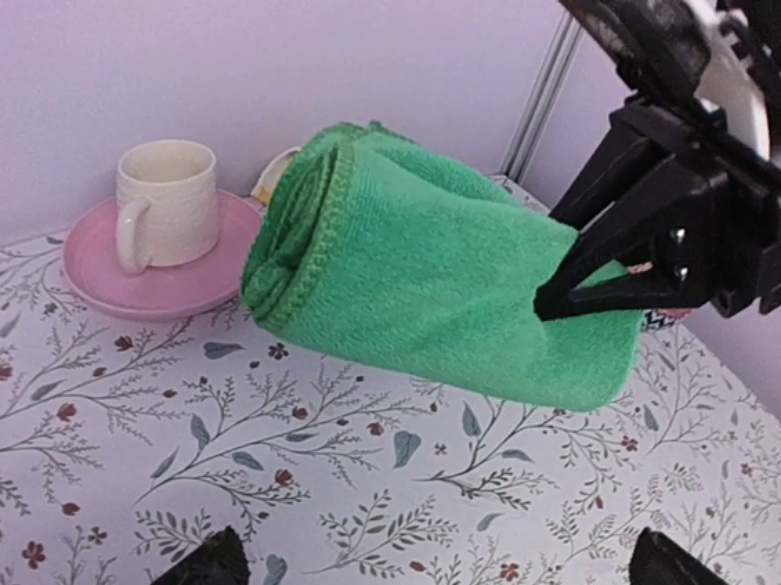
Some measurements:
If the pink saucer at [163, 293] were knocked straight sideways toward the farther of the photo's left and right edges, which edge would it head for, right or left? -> right
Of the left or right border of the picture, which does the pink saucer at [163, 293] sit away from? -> right
